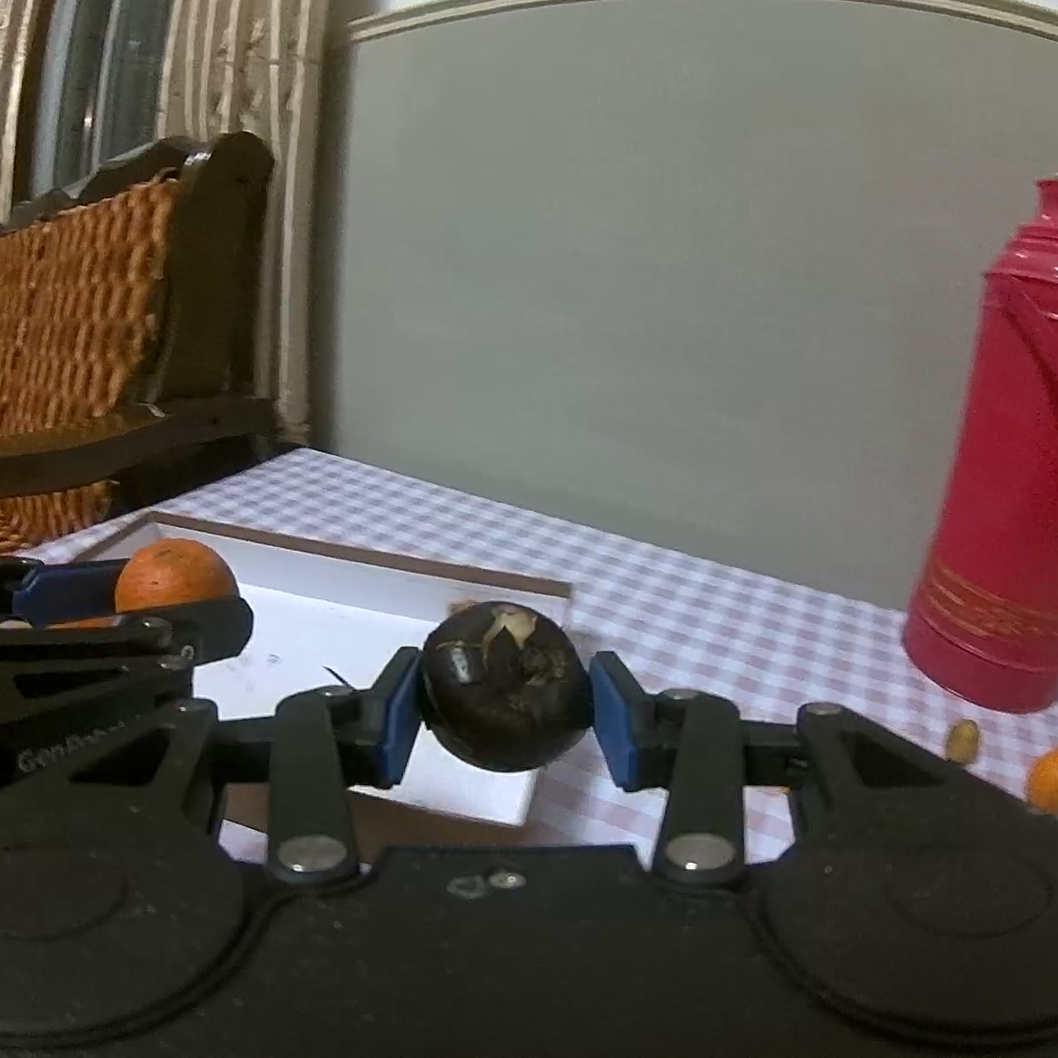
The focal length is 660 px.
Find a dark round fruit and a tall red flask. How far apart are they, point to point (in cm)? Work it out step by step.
Dark round fruit: pixel (506, 696), depth ≈ 12.8 cm
Tall red flask: pixel (1056, 481), depth ≈ 30.9 cm
Offset across the image ≈ 34.7 cm
Depth offset = 30.9 - 12.8 = 18.1 cm
Straight-line distance = √(offset across the image² + depth offset²) = √(34.7² + 18.1²) = 39.1 cm
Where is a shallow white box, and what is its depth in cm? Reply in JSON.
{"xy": [330, 605], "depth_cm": 44.4}
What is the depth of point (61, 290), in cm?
78.7
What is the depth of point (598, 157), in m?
0.564
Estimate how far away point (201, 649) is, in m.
0.167
